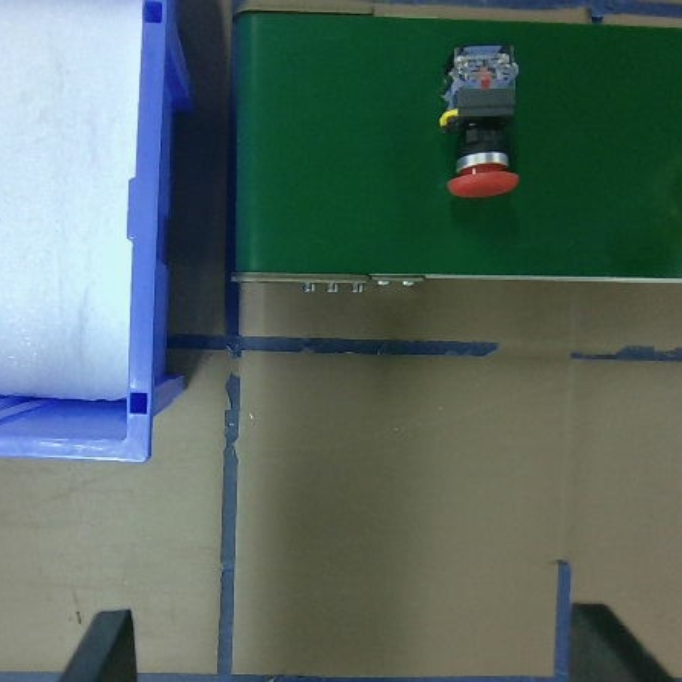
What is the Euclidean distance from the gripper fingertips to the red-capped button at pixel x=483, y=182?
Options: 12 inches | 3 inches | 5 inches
12 inches
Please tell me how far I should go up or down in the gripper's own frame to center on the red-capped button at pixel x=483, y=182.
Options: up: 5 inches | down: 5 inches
up: 5 inches
